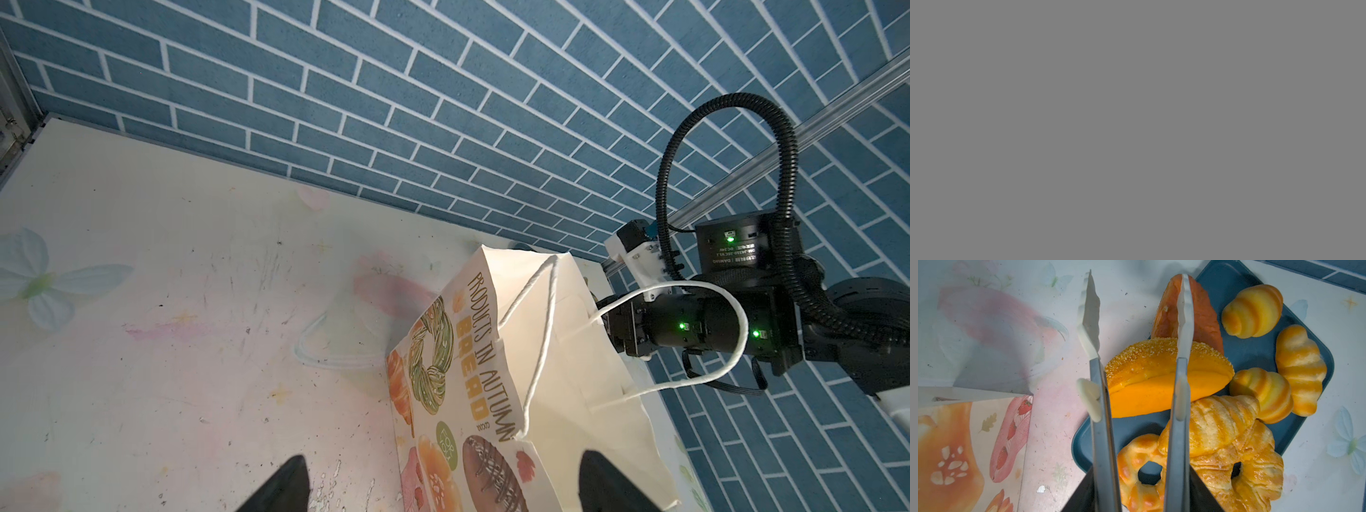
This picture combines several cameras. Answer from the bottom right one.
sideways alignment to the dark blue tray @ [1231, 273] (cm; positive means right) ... 15.5
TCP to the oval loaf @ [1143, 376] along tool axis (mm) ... 85
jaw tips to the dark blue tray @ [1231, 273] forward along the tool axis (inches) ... 10.0
